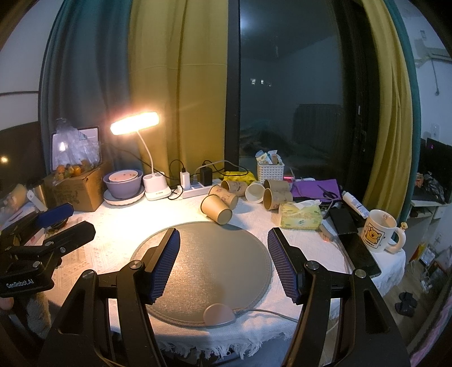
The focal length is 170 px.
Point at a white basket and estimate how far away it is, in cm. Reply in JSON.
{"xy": [265, 171], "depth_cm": 64.3}
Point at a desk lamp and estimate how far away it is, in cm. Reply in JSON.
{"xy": [156, 186], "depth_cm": 64.4}
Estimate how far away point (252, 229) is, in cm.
46.3
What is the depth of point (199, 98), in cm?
56.9
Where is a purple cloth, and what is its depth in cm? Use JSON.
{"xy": [306, 189], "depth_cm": 60.5}
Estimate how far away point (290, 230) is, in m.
0.444
